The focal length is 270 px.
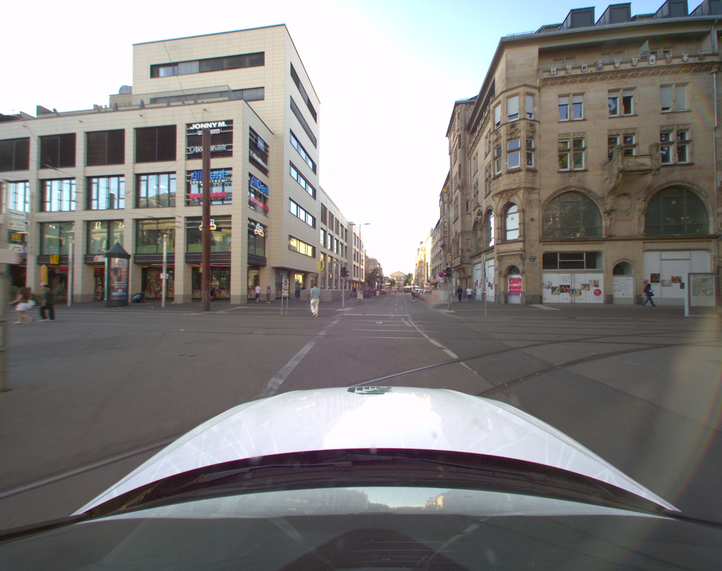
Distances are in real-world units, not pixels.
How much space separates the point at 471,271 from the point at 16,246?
33.9 meters

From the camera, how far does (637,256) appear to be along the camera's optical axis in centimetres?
2026

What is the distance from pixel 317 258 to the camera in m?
41.5

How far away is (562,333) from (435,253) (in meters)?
62.3

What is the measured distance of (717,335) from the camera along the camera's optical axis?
966 centimetres

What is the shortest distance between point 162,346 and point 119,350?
0.86m

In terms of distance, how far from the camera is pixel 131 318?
47.3 feet

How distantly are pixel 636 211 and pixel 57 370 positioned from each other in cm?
3088

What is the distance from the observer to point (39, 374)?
480cm

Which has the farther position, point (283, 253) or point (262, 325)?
point (283, 253)

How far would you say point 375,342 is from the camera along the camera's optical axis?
8079 millimetres

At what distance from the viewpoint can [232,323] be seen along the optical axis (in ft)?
40.5

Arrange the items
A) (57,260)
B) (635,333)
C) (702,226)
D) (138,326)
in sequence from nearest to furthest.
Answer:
1. (635,333)
2. (138,326)
3. (702,226)
4. (57,260)

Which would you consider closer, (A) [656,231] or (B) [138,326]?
(B) [138,326]

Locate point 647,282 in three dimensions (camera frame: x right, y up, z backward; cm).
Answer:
(2123, 9, -2038)

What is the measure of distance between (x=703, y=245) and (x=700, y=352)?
69.6 feet

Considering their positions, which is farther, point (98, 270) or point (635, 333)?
point (98, 270)

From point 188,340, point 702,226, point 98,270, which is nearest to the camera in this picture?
point 188,340

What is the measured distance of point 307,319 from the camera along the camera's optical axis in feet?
46.8

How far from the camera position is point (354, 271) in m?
77.4

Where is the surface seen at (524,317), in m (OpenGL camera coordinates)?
(9.24, -1.94, -15.70)

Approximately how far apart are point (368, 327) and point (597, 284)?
20.2 meters

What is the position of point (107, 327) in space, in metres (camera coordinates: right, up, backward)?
(-10.58, -1.75, -11.06)
